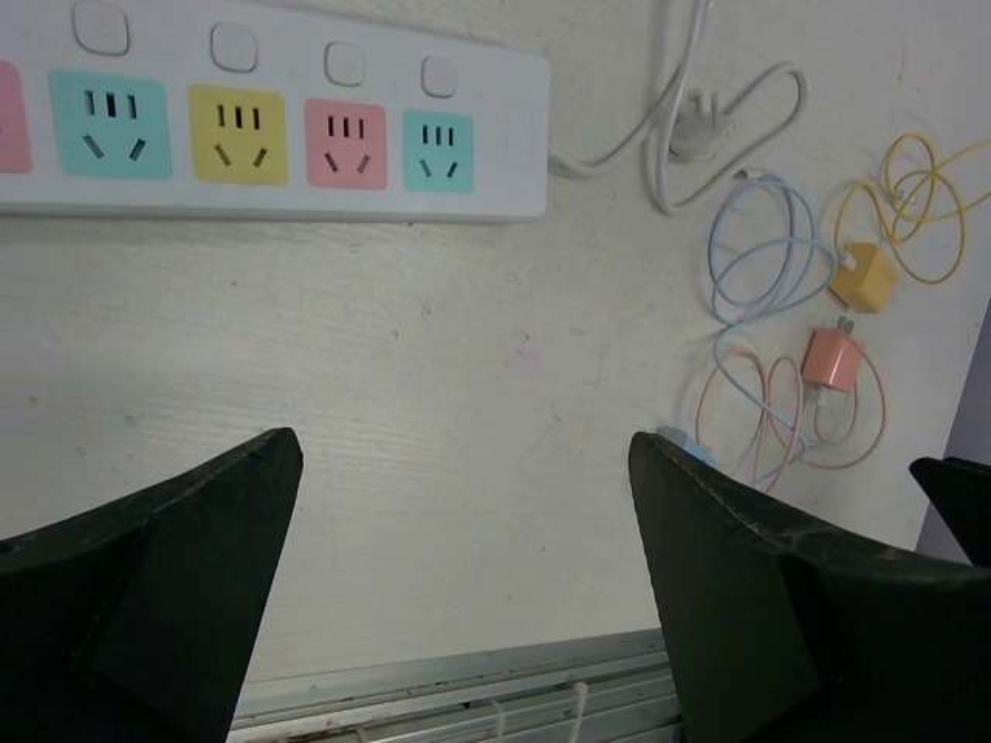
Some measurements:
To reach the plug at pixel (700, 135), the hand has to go right.
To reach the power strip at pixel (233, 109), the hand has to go left.
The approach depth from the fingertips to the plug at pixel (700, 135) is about 26 cm.
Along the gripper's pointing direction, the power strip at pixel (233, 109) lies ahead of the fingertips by 14 cm.
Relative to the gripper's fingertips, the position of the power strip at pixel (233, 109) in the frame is higher.
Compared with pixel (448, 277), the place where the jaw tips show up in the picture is lower.
